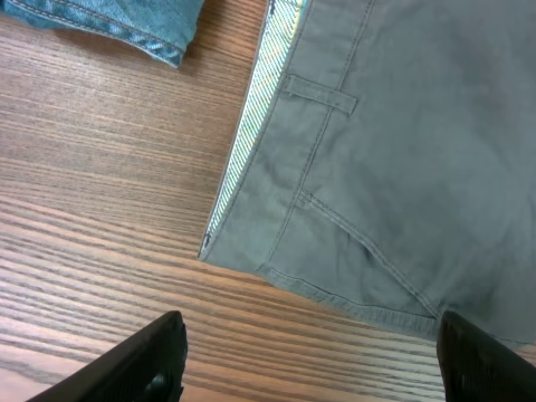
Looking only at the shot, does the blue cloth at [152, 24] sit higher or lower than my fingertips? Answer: Higher.
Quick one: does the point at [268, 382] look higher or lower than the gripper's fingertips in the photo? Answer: Lower.
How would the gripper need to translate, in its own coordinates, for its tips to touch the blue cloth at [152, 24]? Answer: Left by 8.1 centimeters, up by 7.3 centimeters, forward by 13.0 centimeters.
